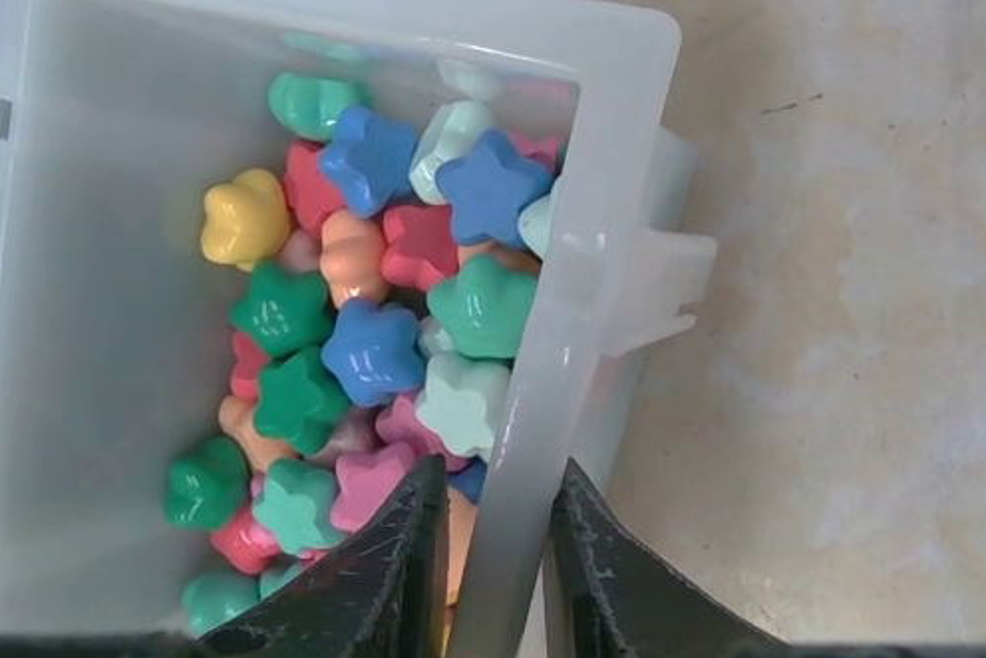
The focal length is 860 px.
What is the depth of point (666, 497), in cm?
19.3
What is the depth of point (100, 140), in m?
0.170
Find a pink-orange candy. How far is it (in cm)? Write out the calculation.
Position in the image: (350, 263)
Endpoints: (348, 210), (356, 296)
Size in pixels = sqrt((356 - 348)^2 + (296 - 210)^2) = 86 px
Physical size ≈ 1.9 cm
Depth = focal length * physical size / size in pixels = 860 * 1.9 / 86 = 19.0 cm
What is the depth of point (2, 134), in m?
0.156
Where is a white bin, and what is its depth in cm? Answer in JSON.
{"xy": [191, 44], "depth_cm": 17.8}
